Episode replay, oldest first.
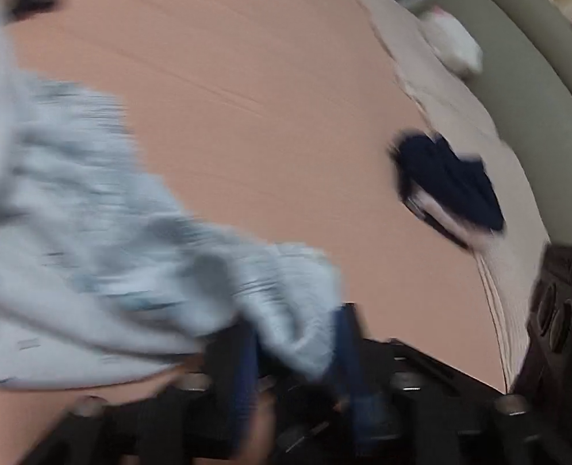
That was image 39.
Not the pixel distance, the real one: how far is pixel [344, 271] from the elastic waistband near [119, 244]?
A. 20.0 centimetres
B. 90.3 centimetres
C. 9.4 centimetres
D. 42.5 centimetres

A.

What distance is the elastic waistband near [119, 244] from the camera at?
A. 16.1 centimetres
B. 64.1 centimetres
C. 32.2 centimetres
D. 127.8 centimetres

A.

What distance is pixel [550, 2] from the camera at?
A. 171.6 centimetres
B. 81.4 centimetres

B.

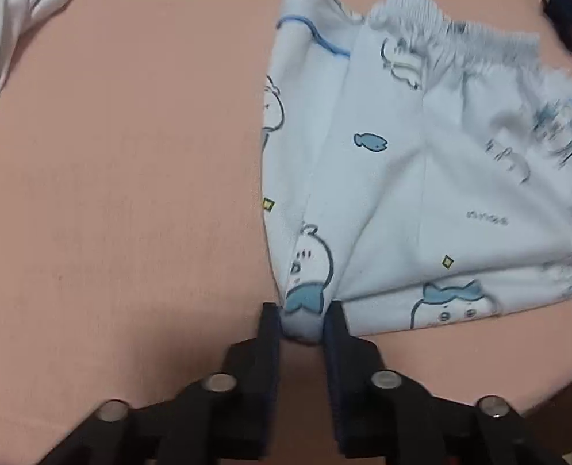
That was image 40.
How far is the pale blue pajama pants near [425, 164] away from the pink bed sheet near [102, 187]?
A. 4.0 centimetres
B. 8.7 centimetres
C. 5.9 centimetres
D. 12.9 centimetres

D.

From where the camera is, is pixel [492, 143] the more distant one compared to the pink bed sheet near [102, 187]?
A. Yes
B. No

A.

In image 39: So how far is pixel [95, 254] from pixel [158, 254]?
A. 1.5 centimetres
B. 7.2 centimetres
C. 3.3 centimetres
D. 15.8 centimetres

C.

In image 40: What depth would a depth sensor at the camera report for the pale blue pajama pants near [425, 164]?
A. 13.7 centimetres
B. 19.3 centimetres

A.

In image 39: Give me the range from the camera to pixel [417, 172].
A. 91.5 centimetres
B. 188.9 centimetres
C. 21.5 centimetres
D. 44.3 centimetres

D.

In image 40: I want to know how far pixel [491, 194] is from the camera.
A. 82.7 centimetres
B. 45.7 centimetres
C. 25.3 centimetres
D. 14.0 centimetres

D.

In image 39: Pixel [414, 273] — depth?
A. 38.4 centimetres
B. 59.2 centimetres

A.

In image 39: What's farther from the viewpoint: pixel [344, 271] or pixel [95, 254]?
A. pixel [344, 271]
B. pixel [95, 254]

A.

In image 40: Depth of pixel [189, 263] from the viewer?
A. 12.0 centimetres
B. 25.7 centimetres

A.

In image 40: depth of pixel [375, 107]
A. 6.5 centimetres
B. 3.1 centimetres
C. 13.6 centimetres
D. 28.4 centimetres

C.

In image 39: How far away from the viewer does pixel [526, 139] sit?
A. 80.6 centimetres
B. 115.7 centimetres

A.

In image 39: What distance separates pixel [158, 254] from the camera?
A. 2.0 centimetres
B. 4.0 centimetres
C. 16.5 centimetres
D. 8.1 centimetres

C.

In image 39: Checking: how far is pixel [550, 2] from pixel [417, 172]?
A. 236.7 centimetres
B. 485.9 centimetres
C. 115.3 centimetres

C.

